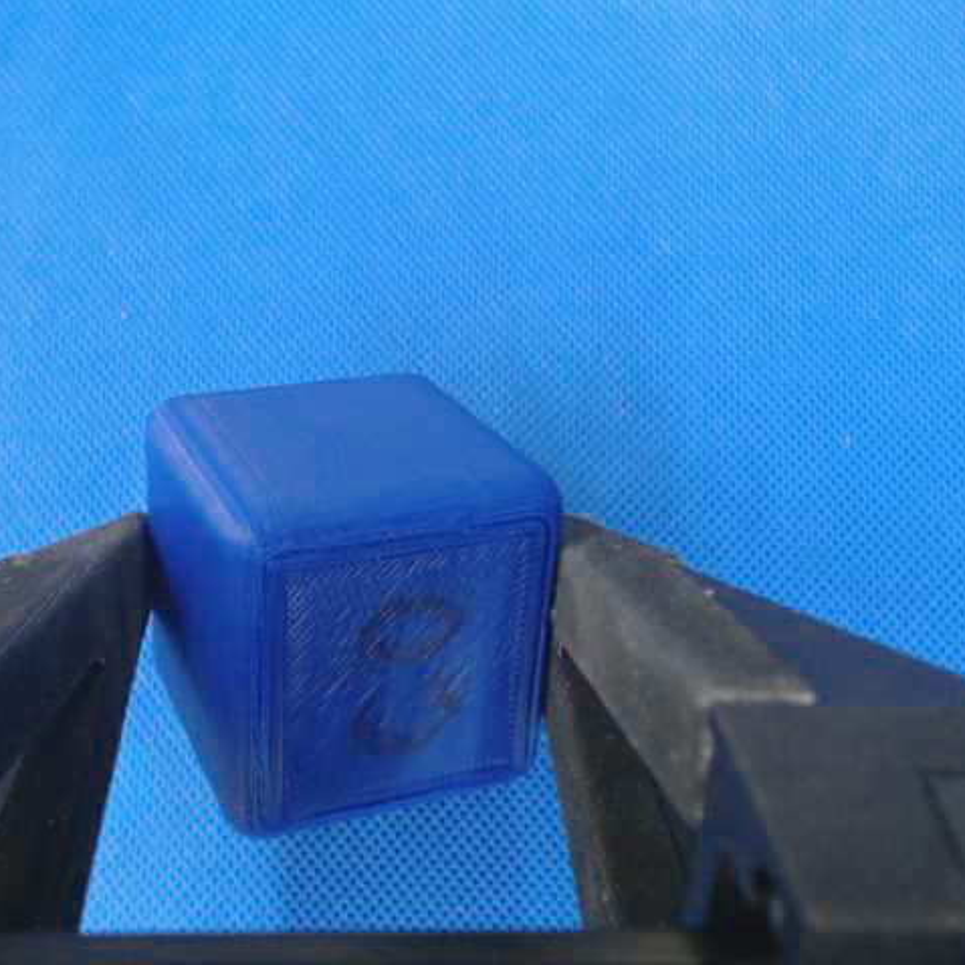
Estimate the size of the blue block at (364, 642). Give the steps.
Actual span ≈ 4.7 cm
Edge pixels: (341, 383), (379, 805)
Span in pixels = √((379 − 341)² + (805 − 383)²) = 424 px
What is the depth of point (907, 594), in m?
0.195
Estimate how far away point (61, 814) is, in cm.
12.8
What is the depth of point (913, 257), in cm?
20.6
